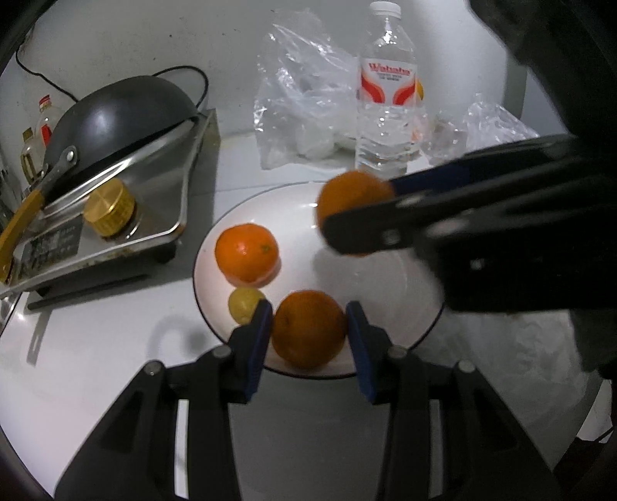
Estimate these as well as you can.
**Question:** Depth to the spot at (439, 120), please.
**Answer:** 30.6 cm.

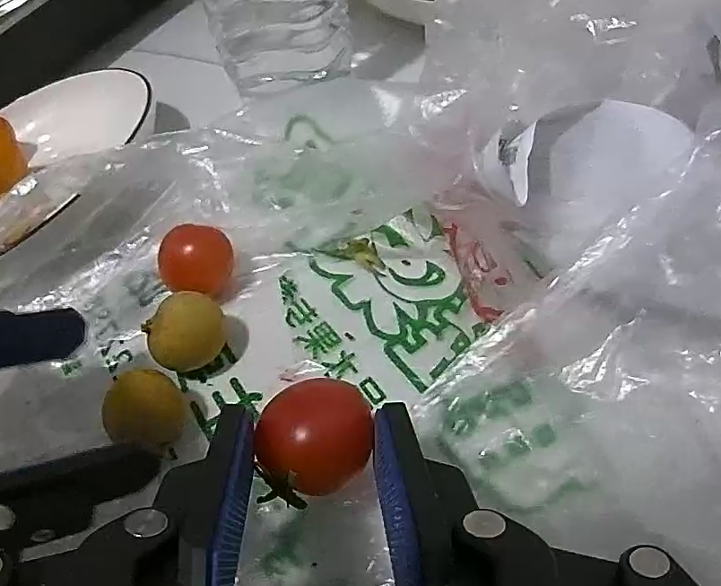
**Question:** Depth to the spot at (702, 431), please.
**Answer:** 11.8 cm.

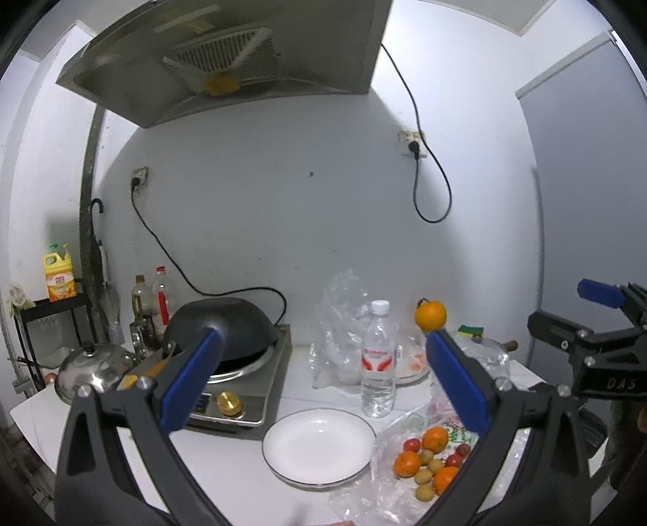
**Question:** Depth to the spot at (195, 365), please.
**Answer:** 8.3 cm.

